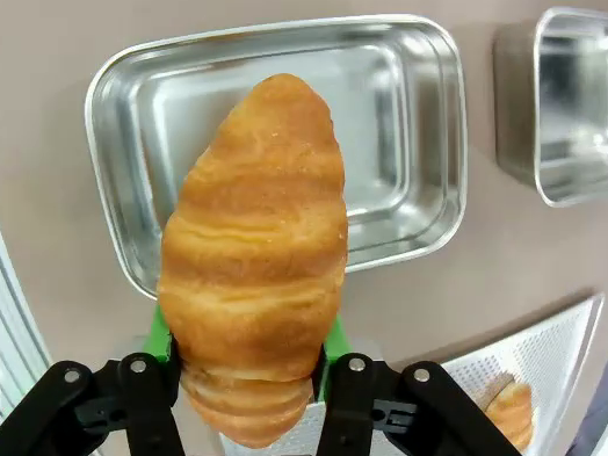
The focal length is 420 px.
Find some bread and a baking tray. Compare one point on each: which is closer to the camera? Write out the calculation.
Bread: pixel (255, 241), depth ≈ 10.5 cm
Baking tray: pixel (554, 62), depth ≈ 24.7 cm
Compare the depths: 10.5 < 24.7
Closer to the camera: bread
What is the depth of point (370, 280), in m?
0.282
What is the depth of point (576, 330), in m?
0.334
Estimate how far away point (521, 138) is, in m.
0.222
